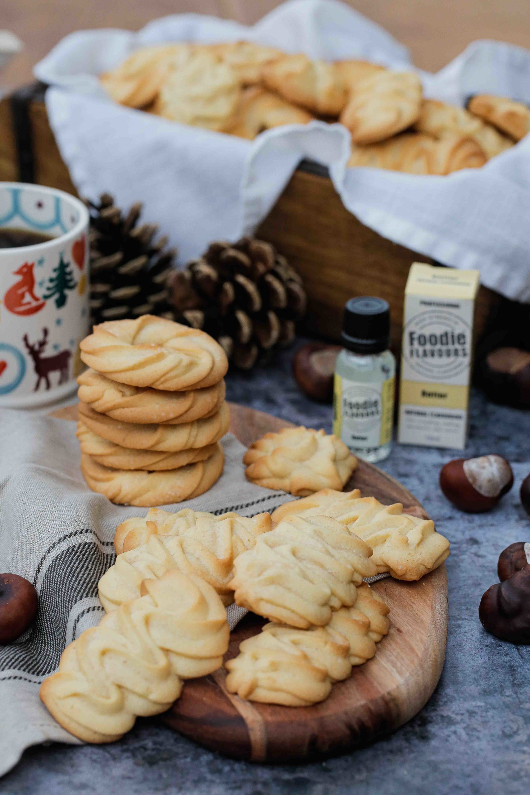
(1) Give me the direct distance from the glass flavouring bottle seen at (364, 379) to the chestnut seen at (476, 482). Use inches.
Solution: 2.6 inches
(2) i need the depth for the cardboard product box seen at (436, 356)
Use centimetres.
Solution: 55.9 centimetres
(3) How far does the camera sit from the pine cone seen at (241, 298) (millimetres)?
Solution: 610 millimetres
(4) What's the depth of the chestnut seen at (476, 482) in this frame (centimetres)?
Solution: 52.4 centimetres
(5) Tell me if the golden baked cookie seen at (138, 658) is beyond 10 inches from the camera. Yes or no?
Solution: yes
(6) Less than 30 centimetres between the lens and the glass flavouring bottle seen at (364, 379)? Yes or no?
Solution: no
